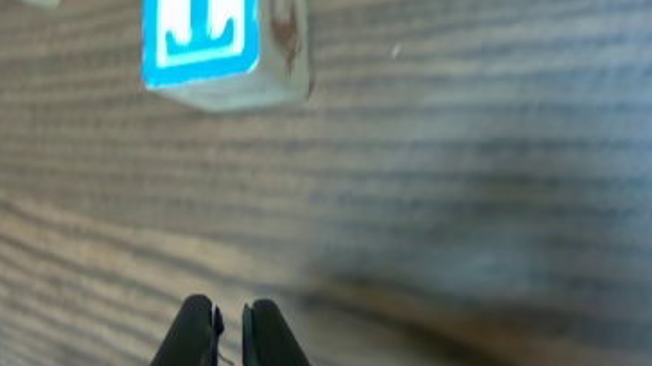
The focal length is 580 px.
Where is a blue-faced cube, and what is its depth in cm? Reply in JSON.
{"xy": [225, 0], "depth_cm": 12.6}
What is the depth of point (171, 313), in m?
0.152
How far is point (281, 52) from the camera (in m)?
0.131
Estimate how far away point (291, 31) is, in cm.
13.8
